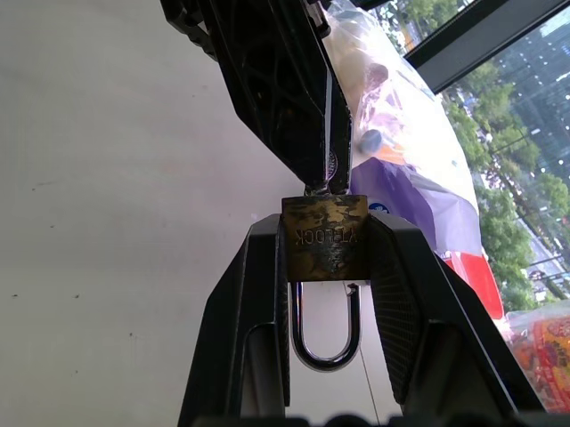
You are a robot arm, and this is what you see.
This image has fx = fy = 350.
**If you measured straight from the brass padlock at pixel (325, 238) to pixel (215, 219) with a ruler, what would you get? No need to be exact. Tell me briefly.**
Just about 146mm.

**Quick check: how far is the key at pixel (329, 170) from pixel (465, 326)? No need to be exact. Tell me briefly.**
About 62mm, straight-line.

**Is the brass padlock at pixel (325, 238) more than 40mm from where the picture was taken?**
Yes.

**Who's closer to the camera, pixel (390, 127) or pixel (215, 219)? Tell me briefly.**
Pixel (215, 219) is in front.

